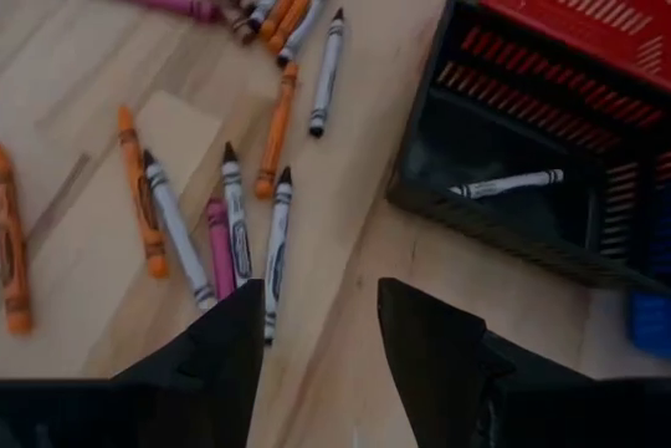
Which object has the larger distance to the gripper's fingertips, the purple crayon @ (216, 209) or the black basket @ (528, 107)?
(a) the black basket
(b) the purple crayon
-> (a) the black basket
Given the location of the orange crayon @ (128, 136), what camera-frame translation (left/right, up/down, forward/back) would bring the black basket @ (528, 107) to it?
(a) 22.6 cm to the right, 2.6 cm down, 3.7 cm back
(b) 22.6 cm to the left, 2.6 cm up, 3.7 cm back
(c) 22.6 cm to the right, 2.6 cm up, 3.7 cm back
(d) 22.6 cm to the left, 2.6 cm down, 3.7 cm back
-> (d) 22.6 cm to the left, 2.6 cm down, 3.7 cm back
